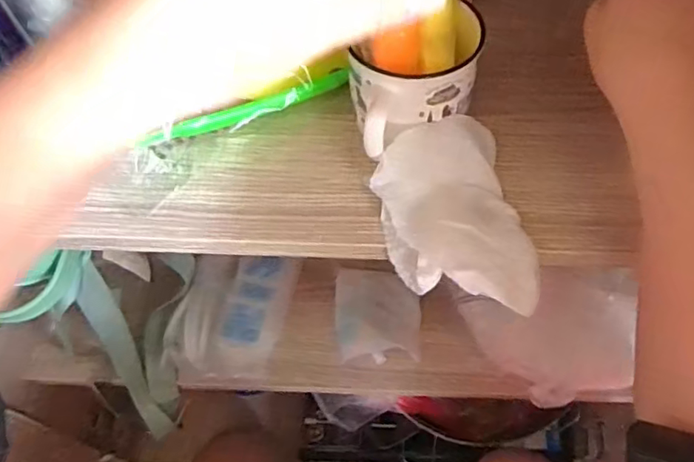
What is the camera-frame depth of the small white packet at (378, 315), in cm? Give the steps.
Edge pixels: (377, 270), (377, 364)
True size across the view ≈ 9.0 cm
Apparent size = 364 - 270 = 94 px
Focal length ≈ 550 px
Distance from the camera = focal length * true size / apparent size = 550 * 9.0 / 94 = 52.7 cm
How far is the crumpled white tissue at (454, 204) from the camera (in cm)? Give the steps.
Edge pixels: (446, 117), (522, 316)
True size across the view ≈ 11.2 cm
Apparent size = sqrt((522 - 446)^2 + (316 - 117)^2) = 213 px
Distance from the camera = focal length * true size / apparent size = 550 * 11.2 / 213 = 28.9 cm
